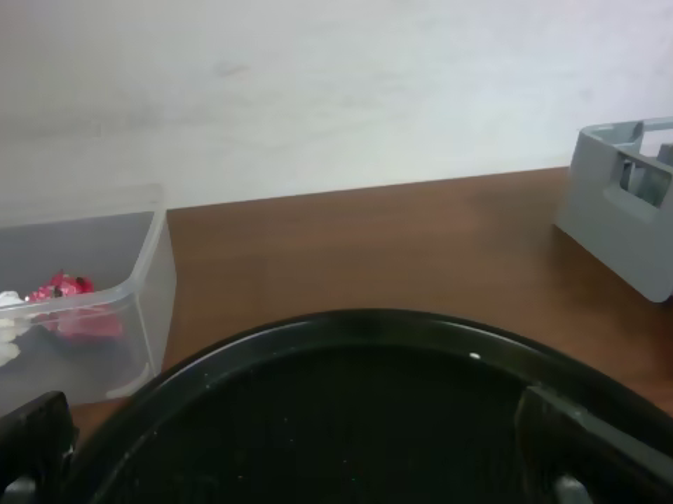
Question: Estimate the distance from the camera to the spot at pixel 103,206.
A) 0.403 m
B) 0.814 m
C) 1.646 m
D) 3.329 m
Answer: A

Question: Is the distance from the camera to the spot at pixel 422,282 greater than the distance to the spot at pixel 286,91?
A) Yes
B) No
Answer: B

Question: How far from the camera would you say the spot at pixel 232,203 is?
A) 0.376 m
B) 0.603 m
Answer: B

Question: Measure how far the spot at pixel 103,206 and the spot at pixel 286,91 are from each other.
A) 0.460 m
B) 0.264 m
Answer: B

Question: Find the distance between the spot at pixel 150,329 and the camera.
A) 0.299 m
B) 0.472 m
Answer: A

